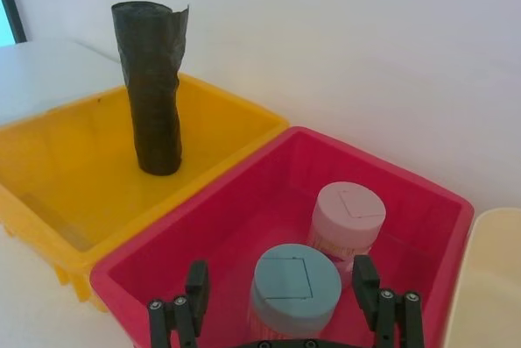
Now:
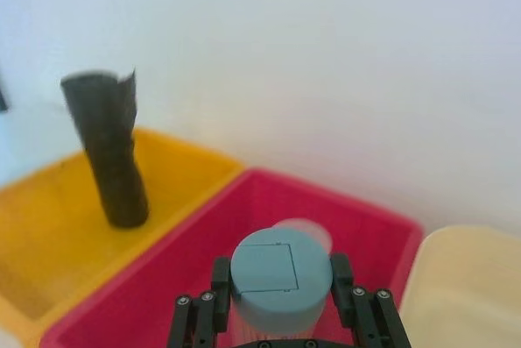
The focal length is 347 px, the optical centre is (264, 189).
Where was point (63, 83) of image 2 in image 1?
[112, 7]
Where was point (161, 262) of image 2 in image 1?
[205, 210]
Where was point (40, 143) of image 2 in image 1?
[66, 79]
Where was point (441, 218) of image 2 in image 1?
[482, 201]
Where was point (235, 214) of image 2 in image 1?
[275, 171]
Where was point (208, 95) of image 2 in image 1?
[252, 46]
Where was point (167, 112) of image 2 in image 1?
[203, 61]
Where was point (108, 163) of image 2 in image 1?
[150, 102]
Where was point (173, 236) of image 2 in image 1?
[219, 184]
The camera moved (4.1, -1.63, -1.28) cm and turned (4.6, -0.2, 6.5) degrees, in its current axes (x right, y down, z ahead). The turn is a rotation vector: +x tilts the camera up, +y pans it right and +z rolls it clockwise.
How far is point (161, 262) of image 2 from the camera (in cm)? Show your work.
Same point in image 1: (205, 210)
Lens distortion: small
Without the rotation = (205, 210) rotated by (-4.6, 0.2, -6.5) degrees = (210, 245)
Parallax in x = 210 - 161 = 49 px
Pixels from centre = 210 - 264 = -54 px
Depth = (focal length * move right - pixels from centre * move ahead) / parallax = (347 * 4.1 - (-54) * (-1.28)) / 49 = (1422.7 - 69.12) / 49 = 1353.58 / 49 = 27.6 cm
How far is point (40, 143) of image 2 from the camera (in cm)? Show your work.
Same point in image 1: (66, 79)
Lens distortion: small
Without the rotation = (66, 79) rotated by (-4.6, 0.2, -6.5) degrees = (62, 131)
Parallax in x = 62 - 40 = 22 px
Pixels from centre = 62 - 264 = -202 px
Depth = (focal length * move right - pixels from centre * move ahead) / parallax = (347 * 4.1 - (-202) * (-1.28)) / 22 = (1422.7 - 258.56) / 22 = 1164.14 / 22 = 52.9 cm
